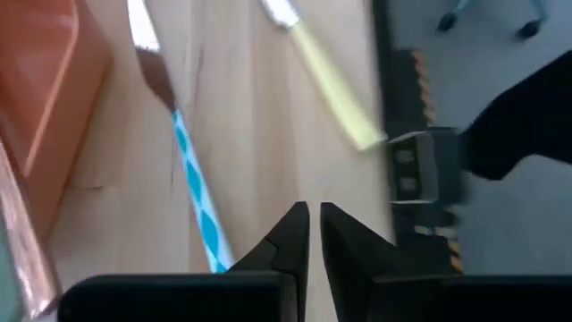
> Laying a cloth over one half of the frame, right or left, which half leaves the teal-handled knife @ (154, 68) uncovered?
right
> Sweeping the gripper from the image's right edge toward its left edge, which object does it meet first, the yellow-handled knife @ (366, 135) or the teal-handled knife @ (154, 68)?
the yellow-handled knife
